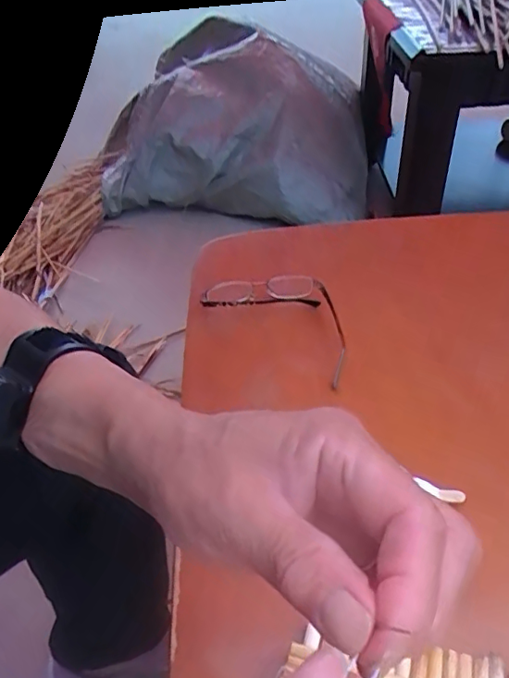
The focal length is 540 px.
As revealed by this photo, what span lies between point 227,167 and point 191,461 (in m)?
1.234

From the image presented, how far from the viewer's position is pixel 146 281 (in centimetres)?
131.9

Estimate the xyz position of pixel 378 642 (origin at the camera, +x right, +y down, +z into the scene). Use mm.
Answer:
(33, 80, 141)

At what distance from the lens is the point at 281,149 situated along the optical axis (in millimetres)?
1322

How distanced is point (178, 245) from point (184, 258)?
5.4 cm

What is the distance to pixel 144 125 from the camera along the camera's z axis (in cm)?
138.9

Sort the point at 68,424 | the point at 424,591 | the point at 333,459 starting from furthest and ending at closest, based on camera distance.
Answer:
the point at 68,424 > the point at 333,459 > the point at 424,591

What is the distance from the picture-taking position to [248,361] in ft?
1.808

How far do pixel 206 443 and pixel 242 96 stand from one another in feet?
4.130

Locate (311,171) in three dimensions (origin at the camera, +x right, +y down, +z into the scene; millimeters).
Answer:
(138, -405, 1297)

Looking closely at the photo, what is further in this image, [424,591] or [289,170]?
[289,170]

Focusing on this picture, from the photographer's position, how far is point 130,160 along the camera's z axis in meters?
1.426

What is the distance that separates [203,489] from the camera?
18.5 centimetres

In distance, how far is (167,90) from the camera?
1371 mm

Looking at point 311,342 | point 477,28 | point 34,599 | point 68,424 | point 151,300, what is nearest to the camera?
point 68,424

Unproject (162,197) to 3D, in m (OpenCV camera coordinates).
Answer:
(-0.247, -0.379, 1.434)

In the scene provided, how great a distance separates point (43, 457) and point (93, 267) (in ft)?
3.714

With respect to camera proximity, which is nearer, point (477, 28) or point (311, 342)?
point (311, 342)

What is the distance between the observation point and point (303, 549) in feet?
0.537

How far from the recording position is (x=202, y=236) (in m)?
1.356

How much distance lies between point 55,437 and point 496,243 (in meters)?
0.560

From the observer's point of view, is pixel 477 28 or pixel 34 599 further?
pixel 477 28

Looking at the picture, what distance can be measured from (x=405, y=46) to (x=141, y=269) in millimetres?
765
